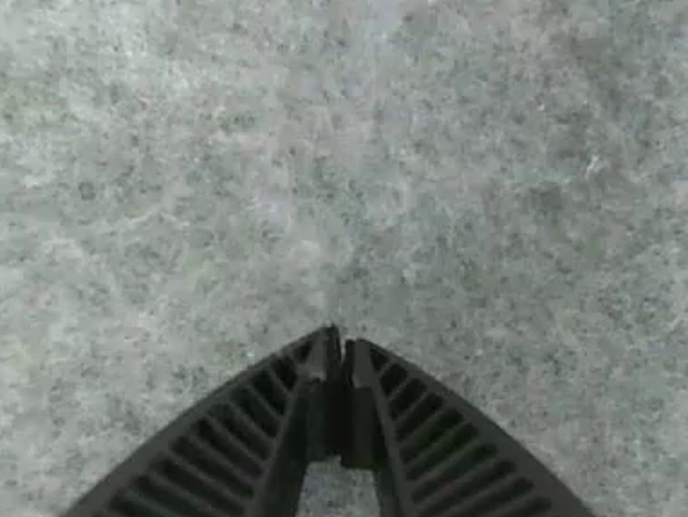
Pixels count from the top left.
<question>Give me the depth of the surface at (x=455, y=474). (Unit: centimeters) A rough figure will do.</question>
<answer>about 10 centimeters</answer>
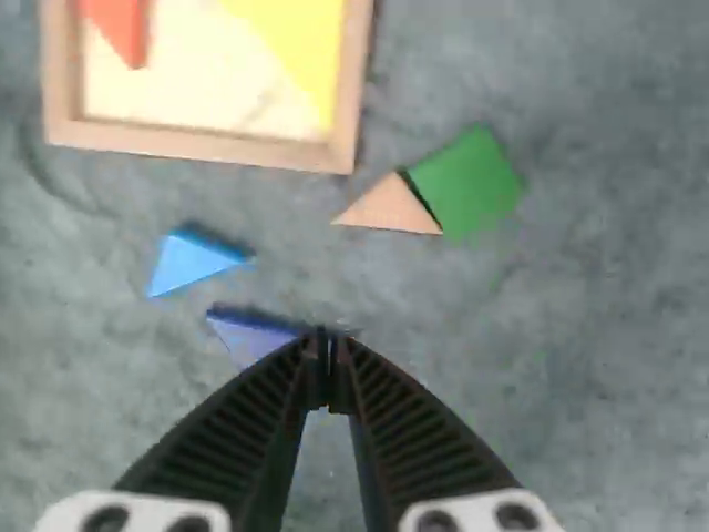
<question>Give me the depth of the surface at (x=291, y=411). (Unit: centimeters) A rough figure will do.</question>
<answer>about 10 centimeters</answer>
